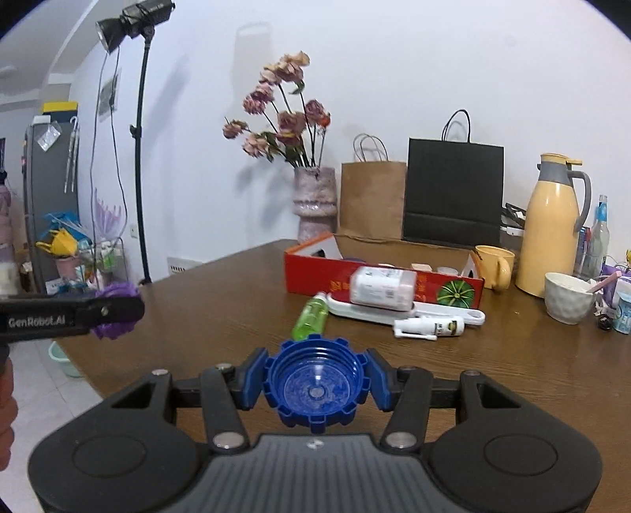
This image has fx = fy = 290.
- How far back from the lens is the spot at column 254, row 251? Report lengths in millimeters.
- 815 millimeters.
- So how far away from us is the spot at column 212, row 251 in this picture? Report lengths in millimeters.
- 1235 millimeters.
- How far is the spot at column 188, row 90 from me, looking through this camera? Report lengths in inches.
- 41.2 inches.
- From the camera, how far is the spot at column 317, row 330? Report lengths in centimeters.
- 34.0 centimeters.
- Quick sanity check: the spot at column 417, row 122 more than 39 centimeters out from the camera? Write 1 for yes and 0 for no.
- 1
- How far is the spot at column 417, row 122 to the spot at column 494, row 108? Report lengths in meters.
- 0.238 meters.
